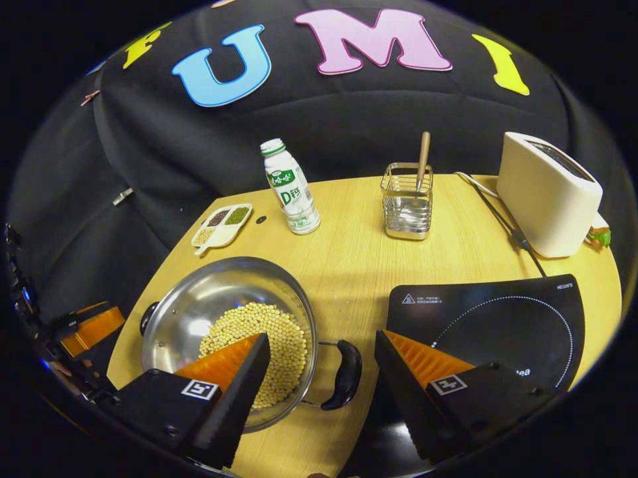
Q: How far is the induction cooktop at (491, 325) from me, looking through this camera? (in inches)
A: 5.5 inches.
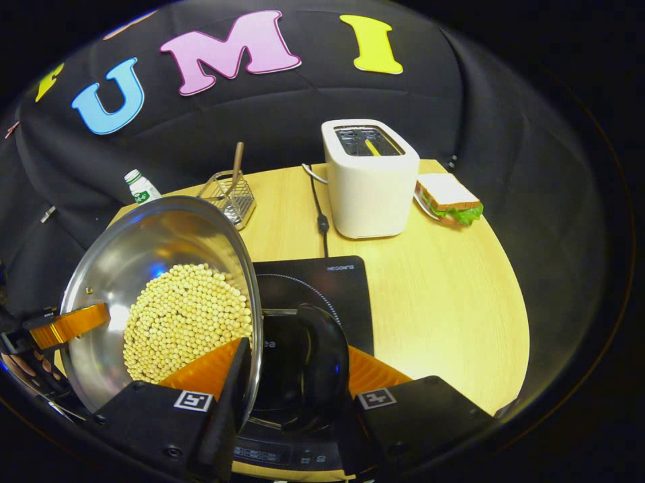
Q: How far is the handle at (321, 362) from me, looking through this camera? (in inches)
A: 3.7 inches.
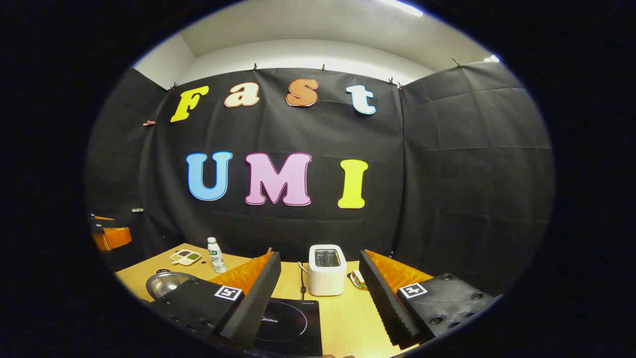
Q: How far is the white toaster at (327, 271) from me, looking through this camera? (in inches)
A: 16.5 inches.
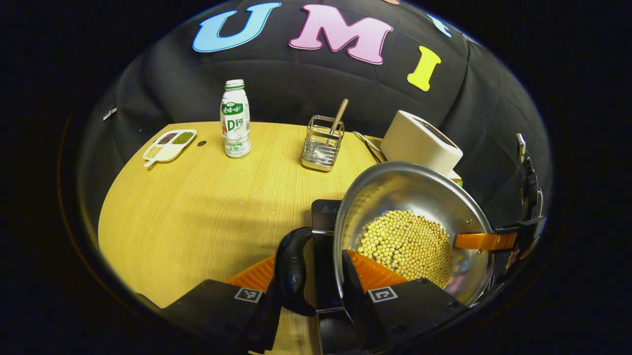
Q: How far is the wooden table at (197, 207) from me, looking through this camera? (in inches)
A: 8.9 inches.
